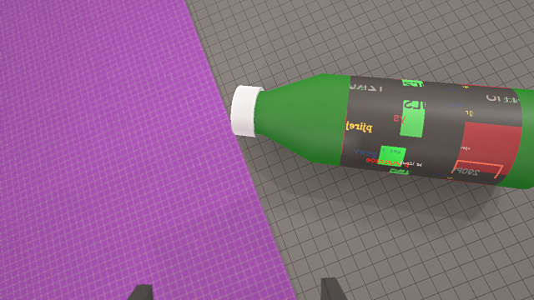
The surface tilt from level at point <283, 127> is 48 degrees.
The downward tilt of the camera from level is 71 degrees.
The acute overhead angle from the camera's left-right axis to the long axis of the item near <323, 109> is 10 degrees.
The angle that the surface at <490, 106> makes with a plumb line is 78 degrees.
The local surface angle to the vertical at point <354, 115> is 76 degrees.
